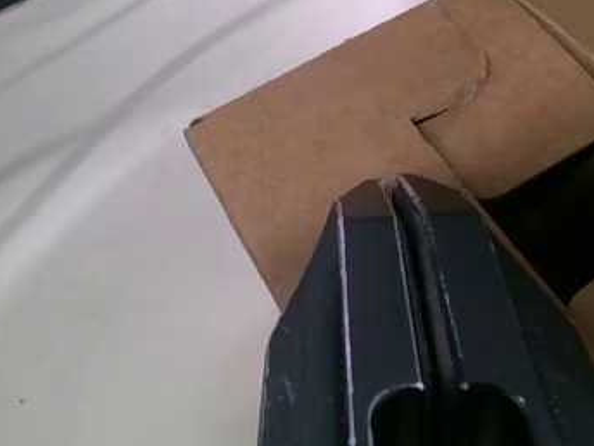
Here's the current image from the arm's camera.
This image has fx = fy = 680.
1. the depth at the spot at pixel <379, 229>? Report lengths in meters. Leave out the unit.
0.077
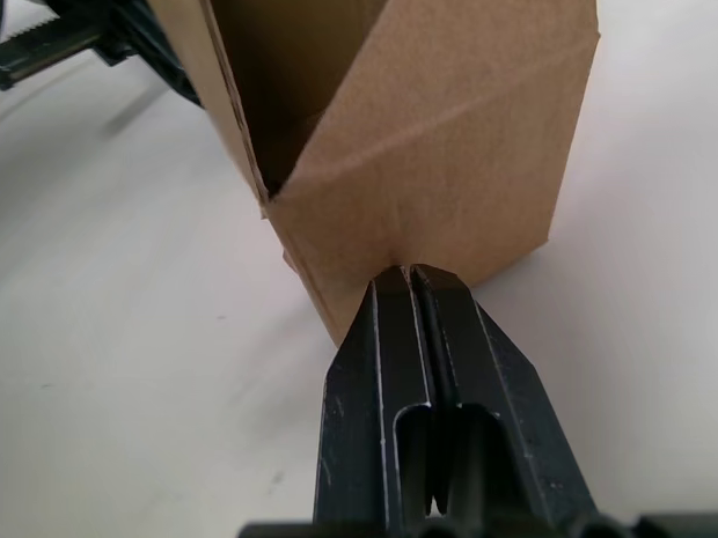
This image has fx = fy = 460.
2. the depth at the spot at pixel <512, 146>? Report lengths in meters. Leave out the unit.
0.092
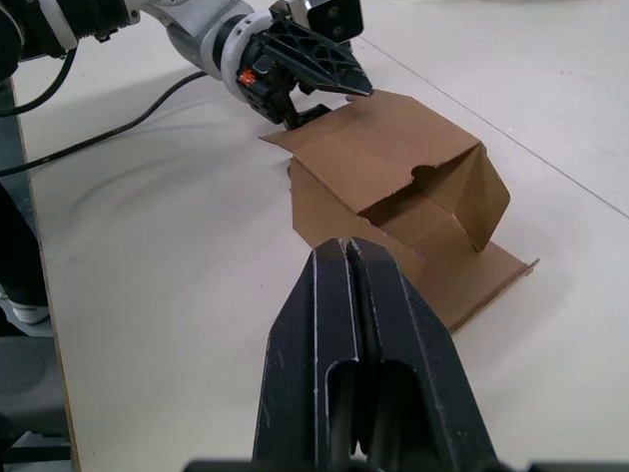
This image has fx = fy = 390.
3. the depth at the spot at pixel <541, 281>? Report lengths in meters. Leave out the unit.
0.251
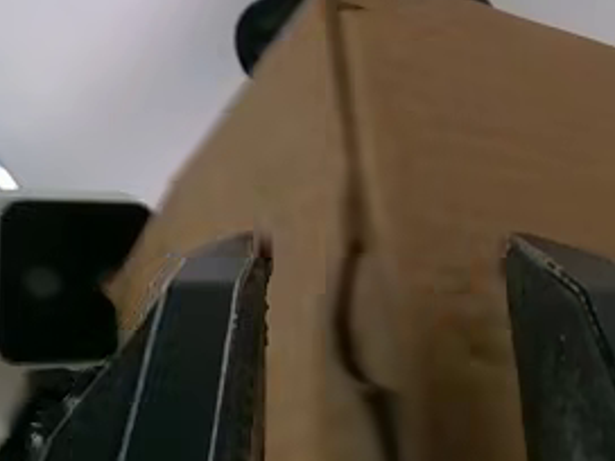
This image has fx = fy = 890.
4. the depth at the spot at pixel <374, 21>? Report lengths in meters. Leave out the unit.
0.117
